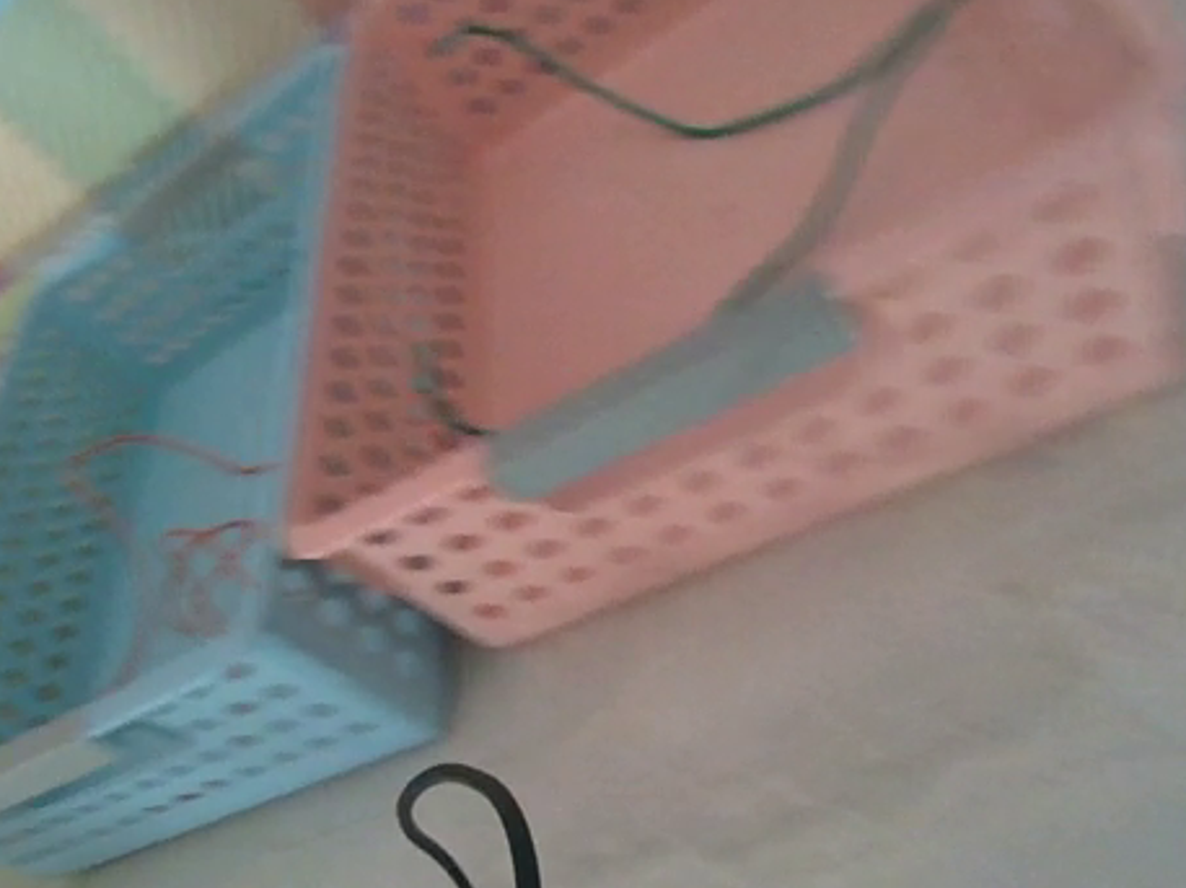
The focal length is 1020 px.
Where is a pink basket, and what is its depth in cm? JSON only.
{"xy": [526, 231], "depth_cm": 40.8}
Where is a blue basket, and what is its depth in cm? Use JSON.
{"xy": [9, 749], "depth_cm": 28.0}
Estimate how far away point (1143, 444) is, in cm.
22.4
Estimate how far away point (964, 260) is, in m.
0.187
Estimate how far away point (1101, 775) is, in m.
0.197
